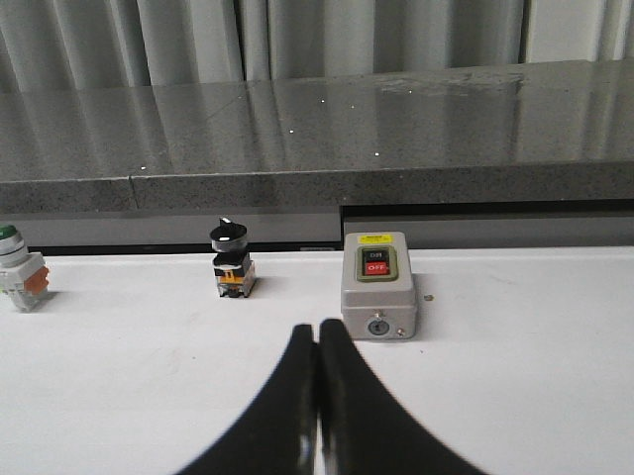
Question: please estimate depth for the grey control box
A rough figure will do. Tell me briefly.
Answer: Roughly 38 centimeters.

Question: does the spot at (554, 287) sit further than 20 centimeters away from the lens
Answer: Yes.

Question: In this picture, how far from the camera is the spot at (167, 412)? A rough figure will do. Answer in a sentence.
Answer: It's roughly 35 centimeters from the lens.

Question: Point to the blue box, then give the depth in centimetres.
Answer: I can't spot any blue box.

